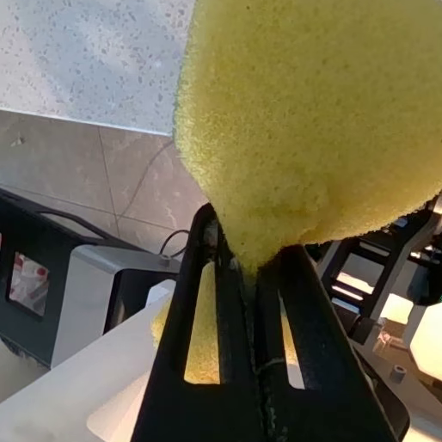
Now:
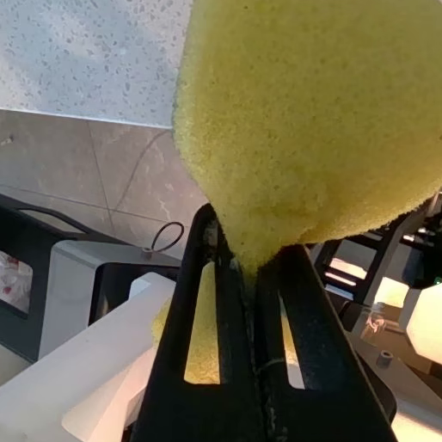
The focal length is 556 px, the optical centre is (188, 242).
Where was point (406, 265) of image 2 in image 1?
[411, 281]
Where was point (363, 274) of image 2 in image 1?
[370, 289]
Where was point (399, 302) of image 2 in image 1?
[403, 318]
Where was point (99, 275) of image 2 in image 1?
[117, 281]
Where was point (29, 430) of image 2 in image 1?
[56, 430]
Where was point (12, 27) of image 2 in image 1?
[48, 36]
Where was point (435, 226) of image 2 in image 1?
out of view
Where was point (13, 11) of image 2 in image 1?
[50, 20]
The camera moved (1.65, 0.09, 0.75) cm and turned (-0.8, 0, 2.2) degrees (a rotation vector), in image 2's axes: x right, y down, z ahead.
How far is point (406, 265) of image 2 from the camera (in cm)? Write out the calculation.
Match in image 1: (411, 281)
Lens distortion: small
Corrected for the turn = (411, 281) rotated by (0.8, 0, -2.2) degrees = (412, 265)
Parallax in x = 412 - 406 = 6 px, too small to triangulate
Depth ≈ 110.8 cm
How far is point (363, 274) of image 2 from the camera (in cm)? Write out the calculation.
Match in image 1: (370, 289)
Lens distortion: small
Corrected for the turn = (370, 289) rotated by (0.8, 0, -2.2) degrees = (371, 274)
Parallax in x = 371 - 363 = 8 px, too small to triangulate
Depth ≈ 92.1 cm
